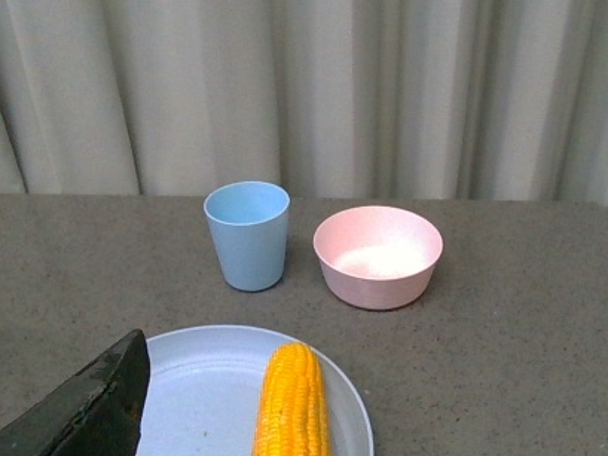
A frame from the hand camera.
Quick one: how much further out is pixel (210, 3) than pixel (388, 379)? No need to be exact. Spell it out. Thirteen centimetres.
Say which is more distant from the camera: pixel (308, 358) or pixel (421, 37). Pixel (421, 37).
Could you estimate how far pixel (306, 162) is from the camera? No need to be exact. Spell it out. Seventy-one centimetres.
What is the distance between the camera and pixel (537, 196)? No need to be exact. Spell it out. Seventy centimetres.
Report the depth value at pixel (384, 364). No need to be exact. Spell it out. Forty-seven centimetres.
